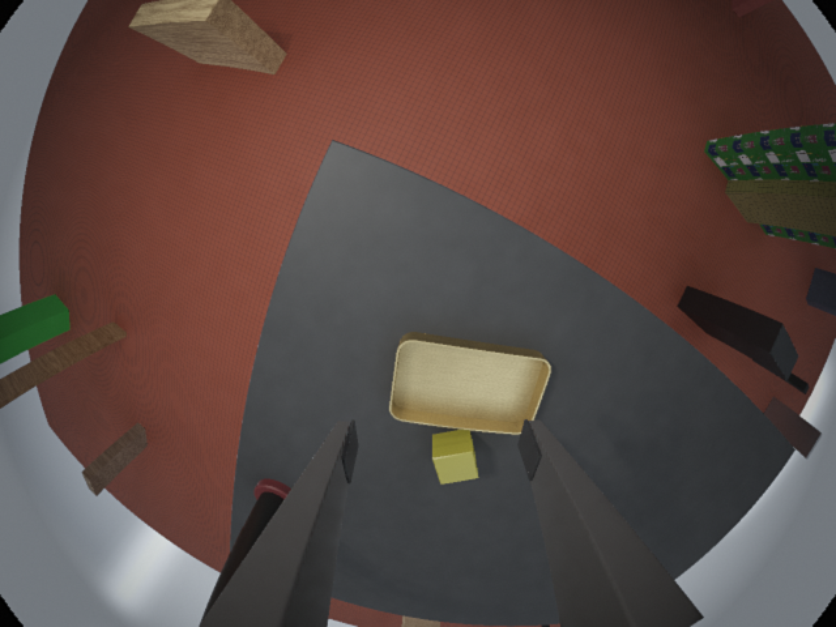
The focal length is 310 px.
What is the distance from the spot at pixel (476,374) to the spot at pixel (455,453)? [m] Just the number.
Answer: 0.105
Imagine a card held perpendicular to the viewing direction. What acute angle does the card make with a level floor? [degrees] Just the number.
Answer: 17
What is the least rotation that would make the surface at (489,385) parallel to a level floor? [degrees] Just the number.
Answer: 0
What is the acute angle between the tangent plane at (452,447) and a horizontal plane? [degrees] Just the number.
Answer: 90
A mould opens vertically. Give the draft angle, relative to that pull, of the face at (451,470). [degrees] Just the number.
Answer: 90
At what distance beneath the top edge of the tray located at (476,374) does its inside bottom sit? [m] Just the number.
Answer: 0.025
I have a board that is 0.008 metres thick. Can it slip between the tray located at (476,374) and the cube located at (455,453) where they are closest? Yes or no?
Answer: yes
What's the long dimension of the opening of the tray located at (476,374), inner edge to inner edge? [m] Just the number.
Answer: 0.181
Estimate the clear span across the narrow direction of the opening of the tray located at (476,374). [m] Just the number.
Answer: 0.107
